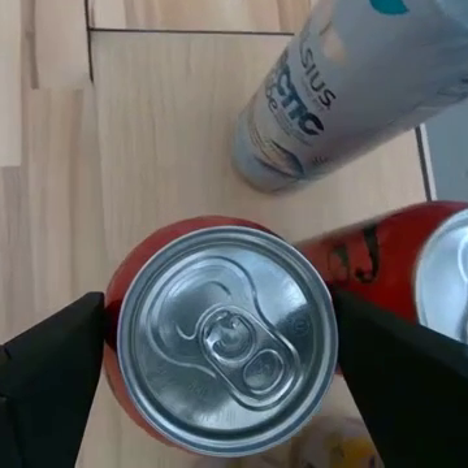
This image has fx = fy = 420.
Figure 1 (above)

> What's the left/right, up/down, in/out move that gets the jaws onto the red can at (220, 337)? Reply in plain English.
Move the gripper 0.2 cm left, 0.3 cm down and 0.9 cm back.
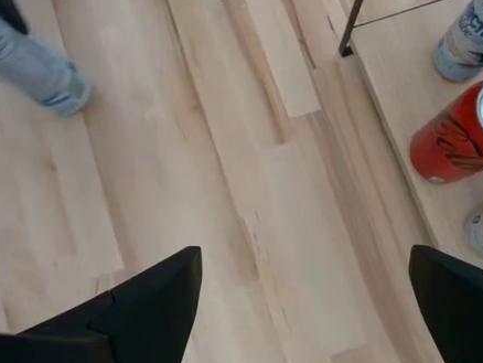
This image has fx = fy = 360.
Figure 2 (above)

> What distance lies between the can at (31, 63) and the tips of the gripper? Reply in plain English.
The fingertips are 35.2 cm from the can at (31, 63).
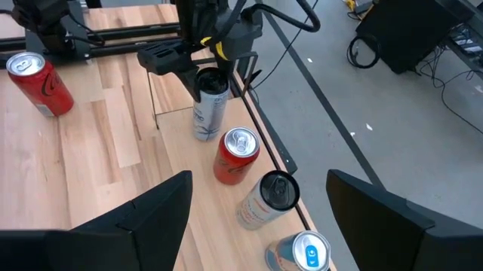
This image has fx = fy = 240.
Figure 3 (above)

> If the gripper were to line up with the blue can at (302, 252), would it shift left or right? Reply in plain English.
Hmm, right.
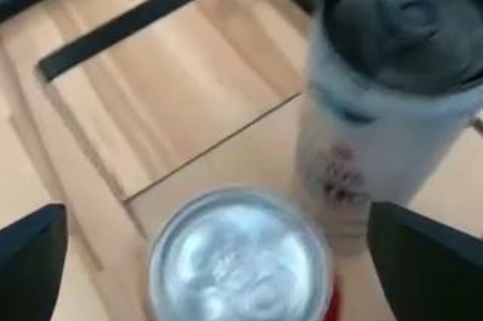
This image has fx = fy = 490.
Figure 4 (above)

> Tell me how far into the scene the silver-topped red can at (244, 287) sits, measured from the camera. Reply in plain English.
14.4 cm or so.
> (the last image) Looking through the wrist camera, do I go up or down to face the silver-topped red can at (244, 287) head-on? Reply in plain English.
That's a move down.
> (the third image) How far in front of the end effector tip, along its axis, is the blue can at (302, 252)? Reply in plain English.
Roughly 14.1 cm.
